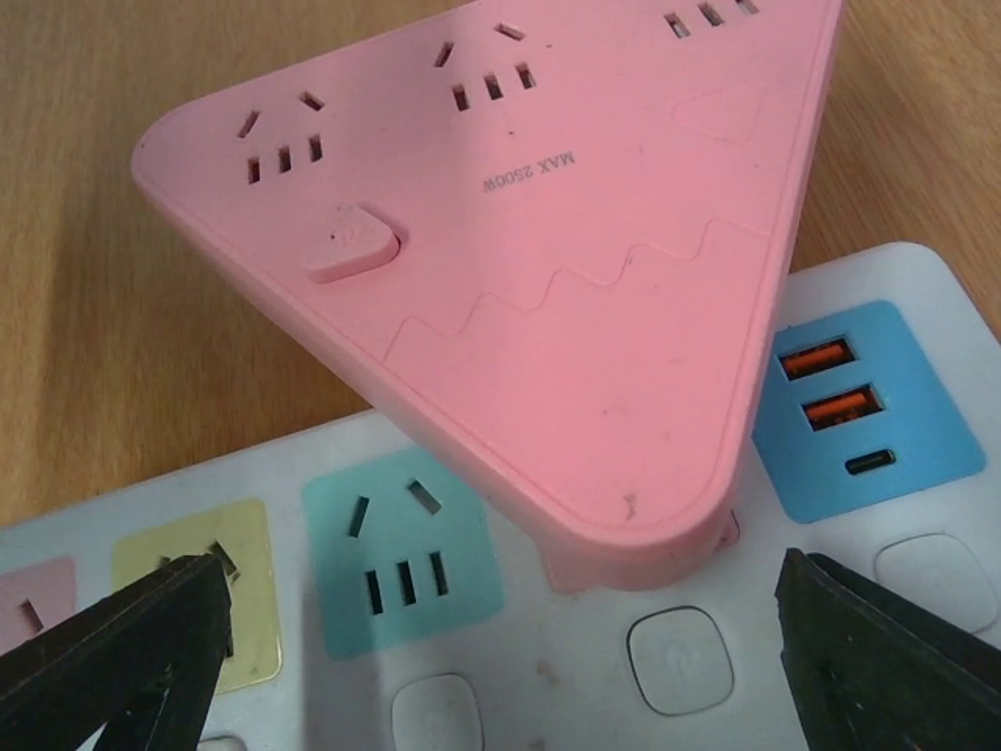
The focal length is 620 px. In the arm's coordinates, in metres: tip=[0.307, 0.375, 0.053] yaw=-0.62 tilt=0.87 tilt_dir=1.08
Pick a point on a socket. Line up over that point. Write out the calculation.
Socket: at (404, 567)
Where the gripper would land: (511, 594)
Gap right in the picture: about -0.021 m
Gap up in the picture: about 0.005 m
Picture right, in the arm's axes = (cos(yaw), sin(yaw)) = (cos(-0.62), sin(-0.62)) = (0.814, -0.581)
Picture up, in the arm's axes = (-sin(yaw), cos(yaw)) = (0.581, 0.814)
Move = gap right * picture right + gap up * picture up = -0.021 * (0.814, -0.581) + 0.005 * (0.581, 0.814) = (-0.014, 0.016) m
Target = tip + move = (0.307, 0.375) + (-0.014, 0.016) = (0.293, 0.391) m
Length of the move = sqrt((-0.014)^2 + 0.016^2) = 0.021 m
Lined up already (within 0.02 m)? 0.021 >= 0.02, so no
